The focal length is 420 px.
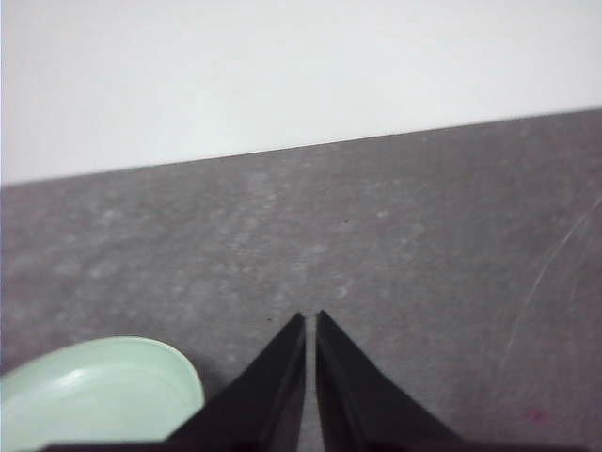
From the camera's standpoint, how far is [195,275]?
435mm

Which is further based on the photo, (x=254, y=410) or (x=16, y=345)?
(x=16, y=345)

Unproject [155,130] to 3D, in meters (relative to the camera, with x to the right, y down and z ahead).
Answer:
(-0.282, -0.174, 0.787)

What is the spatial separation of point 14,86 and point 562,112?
0.948 meters

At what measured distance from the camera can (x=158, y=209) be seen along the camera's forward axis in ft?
2.016

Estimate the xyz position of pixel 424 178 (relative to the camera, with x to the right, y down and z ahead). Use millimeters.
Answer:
(147, -59, 538)

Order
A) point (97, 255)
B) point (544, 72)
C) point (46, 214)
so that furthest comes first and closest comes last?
point (46, 214) → point (544, 72) → point (97, 255)

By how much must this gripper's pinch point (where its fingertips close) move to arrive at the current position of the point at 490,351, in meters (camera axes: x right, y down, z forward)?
(0.119, 0.054, 0.158)

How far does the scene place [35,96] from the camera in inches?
31.19

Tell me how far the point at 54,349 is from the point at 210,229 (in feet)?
0.686

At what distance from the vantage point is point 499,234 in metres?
0.395

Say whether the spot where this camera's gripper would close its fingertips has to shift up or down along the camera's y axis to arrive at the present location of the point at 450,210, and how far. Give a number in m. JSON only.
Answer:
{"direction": "up", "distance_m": 0.045}

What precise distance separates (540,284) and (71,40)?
2.634ft

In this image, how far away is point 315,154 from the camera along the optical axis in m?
0.698

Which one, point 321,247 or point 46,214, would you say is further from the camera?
point 46,214

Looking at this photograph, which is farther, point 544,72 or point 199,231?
point 544,72

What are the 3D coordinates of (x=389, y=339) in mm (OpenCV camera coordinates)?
(59, 83, 307)

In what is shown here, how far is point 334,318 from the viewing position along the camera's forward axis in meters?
0.338

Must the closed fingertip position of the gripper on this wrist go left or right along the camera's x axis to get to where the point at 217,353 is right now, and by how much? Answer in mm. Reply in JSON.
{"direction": "left", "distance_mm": 71}

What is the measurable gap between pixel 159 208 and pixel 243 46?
0.300 m

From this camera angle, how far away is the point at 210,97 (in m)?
0.743

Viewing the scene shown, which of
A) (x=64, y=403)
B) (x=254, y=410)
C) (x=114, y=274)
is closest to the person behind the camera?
(x=254, y=410)

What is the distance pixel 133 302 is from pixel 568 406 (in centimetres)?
36.3

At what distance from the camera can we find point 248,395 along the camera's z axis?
0.259 feet

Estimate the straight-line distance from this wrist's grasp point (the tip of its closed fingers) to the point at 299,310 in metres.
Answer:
0.235

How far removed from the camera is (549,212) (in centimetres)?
41.1

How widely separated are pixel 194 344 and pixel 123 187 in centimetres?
48.0
